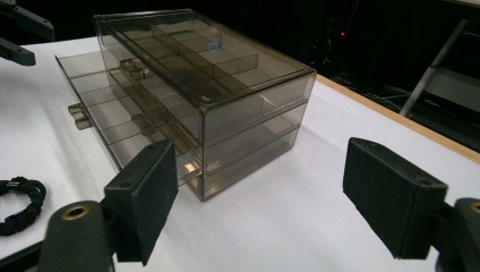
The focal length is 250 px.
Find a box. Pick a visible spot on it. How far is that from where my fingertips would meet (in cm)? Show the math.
Where the fingertips would meet: pixel (258, 154), depth ≈ 11.2 cm
Box: pixel (180, 82), depth ≈ 18.9 cm
Ahead = object depth - fingertip depth = 18.9 - 11.2 = 7.7 cm
Right of the fingertips ≈ -5.4 cm
Down from the fingertips ≈ -5.0 cm
Distance = sqrt(ahead^2 + right^2 + down^2) = sqrt(7.7^2 + (-5.4)^2 + (-5.0)^2) = 10.7 cm
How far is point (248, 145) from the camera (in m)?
0.23
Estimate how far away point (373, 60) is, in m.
1.55
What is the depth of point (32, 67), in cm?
37.9
